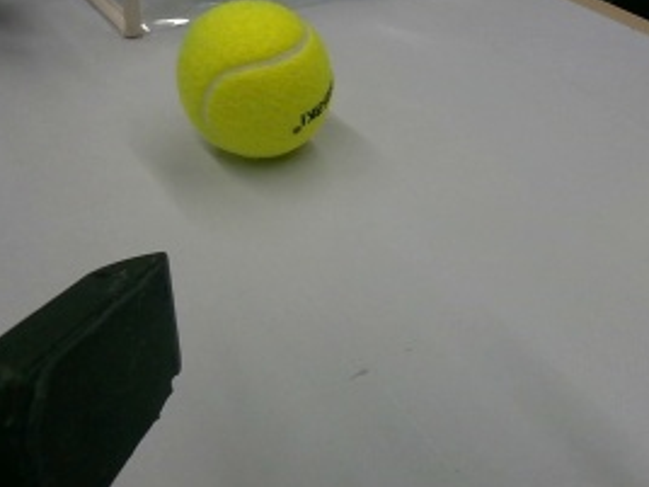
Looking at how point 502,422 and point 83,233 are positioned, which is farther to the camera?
point 83,233

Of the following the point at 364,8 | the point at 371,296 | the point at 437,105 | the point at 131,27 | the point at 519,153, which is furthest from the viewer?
the point at 364,8

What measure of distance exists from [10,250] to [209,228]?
2.76 inches

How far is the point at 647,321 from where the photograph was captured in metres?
0.19

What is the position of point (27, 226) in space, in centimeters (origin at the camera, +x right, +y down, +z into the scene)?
(-11.3, -0.7, 21.6)

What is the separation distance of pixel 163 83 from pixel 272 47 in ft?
0.37

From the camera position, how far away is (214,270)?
0.20 m

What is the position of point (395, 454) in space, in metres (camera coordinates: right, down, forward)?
(0.022, 0.062, 0.155)

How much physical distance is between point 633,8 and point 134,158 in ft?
6.76

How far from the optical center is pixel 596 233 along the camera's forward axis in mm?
224

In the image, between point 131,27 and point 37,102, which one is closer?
point 37,102

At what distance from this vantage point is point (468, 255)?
0.21m

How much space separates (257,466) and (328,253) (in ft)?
0.28

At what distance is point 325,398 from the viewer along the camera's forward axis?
0.17 metres

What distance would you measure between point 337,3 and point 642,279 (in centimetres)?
29.7

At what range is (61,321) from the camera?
69 mm

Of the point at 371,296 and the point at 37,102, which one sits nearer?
the point at 371,296

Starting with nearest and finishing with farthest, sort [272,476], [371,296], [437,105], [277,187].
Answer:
[272,476] < [371,296] < [277,187] < [437,105]

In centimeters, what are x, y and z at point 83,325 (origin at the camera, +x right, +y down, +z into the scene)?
(-2.9, 1.0, 6.8)

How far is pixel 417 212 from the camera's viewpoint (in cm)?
23.0

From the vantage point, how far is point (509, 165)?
0.26 meters

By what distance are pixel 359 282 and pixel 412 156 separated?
0.09 m

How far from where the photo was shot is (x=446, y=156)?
26.1 cm
